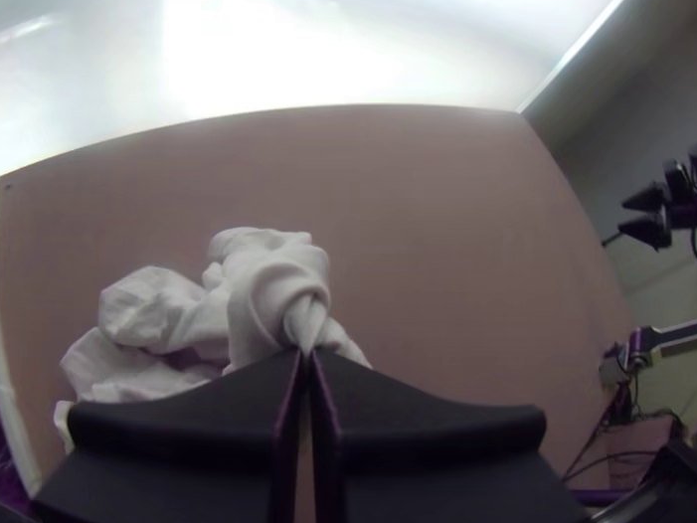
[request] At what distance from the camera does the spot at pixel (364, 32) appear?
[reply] Somewhere near 54.8 centimetres.
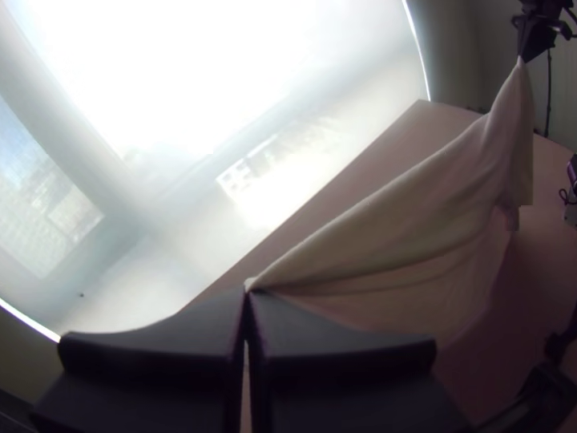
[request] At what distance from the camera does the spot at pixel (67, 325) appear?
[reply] Somewhere near 64.1 centimetres.
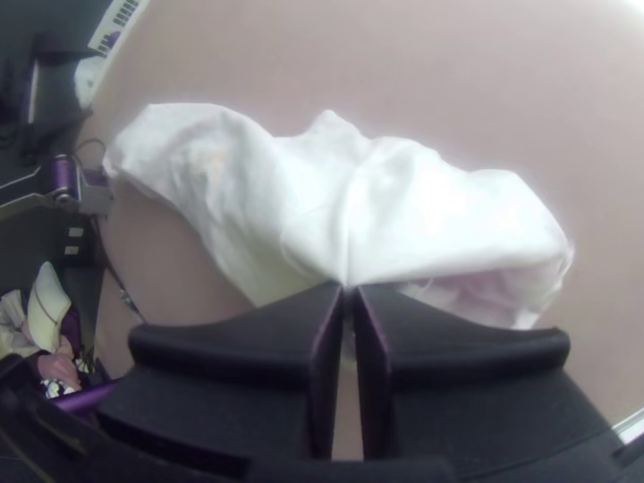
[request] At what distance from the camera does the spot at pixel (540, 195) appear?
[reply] Somewhere near 20.7 centimetres.
